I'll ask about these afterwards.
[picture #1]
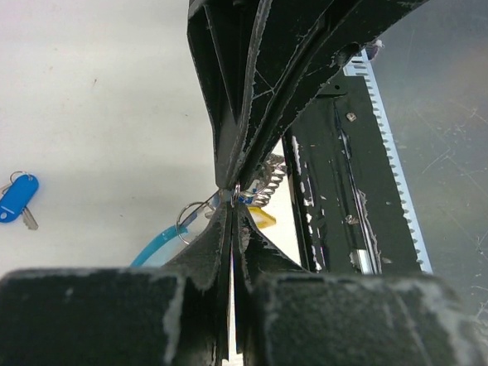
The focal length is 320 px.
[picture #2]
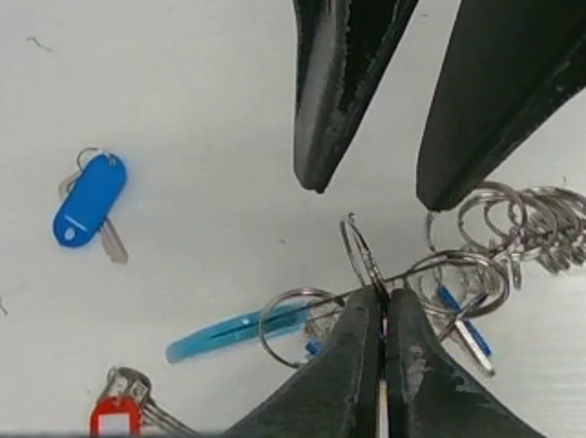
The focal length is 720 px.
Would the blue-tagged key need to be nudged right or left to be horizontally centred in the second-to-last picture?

right

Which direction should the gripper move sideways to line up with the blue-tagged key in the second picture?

left

